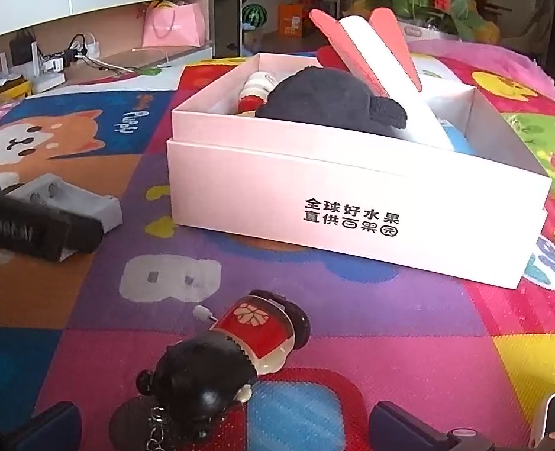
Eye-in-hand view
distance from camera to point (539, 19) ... 308.7cm
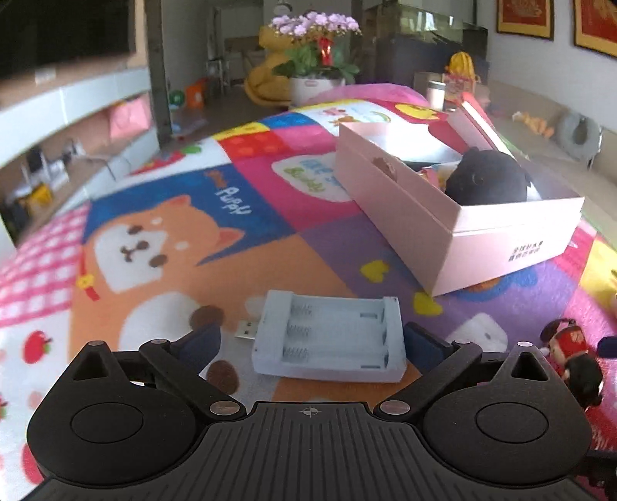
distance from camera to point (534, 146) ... 104.5cm
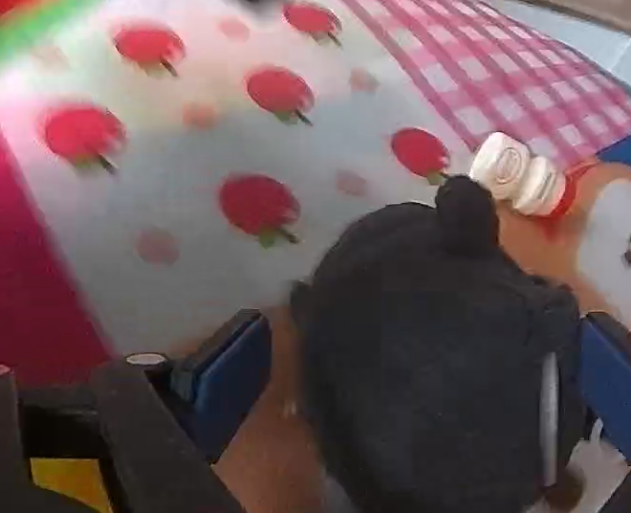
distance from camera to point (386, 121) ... 30.9cm
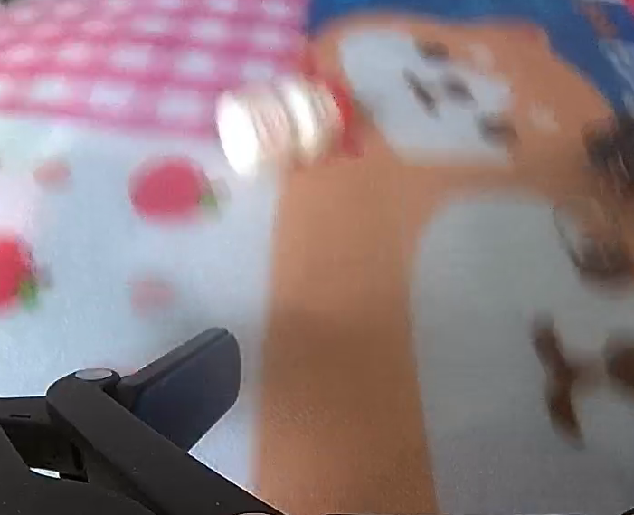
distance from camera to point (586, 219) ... 22.3cm
